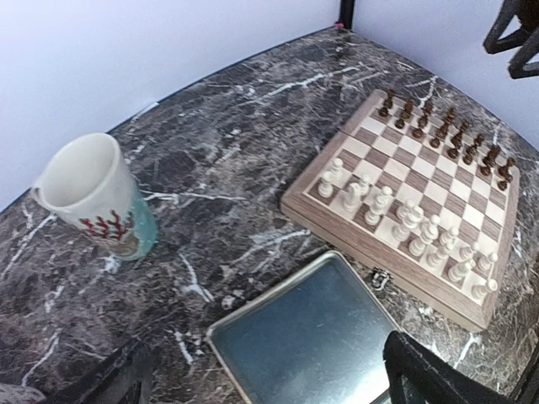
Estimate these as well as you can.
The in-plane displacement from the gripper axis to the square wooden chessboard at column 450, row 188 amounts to 24.5 cm right and 2.9 cm down.
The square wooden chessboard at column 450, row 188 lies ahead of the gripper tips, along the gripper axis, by 24.6 cm.
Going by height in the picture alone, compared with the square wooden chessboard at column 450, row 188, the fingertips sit lower.
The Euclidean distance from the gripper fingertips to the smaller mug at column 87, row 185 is 29.2 cm.
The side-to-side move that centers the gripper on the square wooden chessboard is 24.5 cm right.
